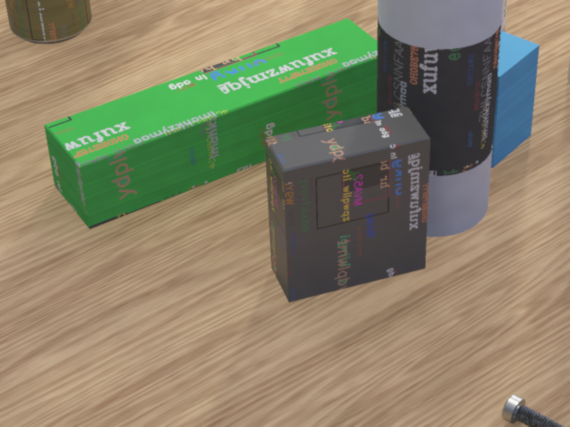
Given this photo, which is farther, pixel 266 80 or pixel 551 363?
pixel 266 80

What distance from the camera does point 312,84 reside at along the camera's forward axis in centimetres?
77.5

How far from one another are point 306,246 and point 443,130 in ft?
0.291

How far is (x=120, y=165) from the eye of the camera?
73.3 centimetres

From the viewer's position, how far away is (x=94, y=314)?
69.4cm

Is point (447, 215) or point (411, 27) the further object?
point (447, 215)

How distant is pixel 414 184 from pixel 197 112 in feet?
0.461

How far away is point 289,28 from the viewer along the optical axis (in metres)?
0.898

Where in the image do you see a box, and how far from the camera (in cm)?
(208, 121), 74.9 cm

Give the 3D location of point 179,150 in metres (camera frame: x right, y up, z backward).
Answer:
(-0.056, 0.033, -0.749)

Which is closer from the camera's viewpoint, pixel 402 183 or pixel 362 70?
pixel 402 183

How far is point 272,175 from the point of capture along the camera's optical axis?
0.665 metres

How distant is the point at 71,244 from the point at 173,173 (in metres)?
0.067

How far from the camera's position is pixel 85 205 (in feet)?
2.413

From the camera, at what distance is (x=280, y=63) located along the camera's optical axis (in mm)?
788

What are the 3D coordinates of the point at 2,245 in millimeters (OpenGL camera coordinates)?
(-149, -17, -738)

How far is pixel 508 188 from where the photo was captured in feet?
2.499

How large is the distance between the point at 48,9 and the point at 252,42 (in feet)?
0.422
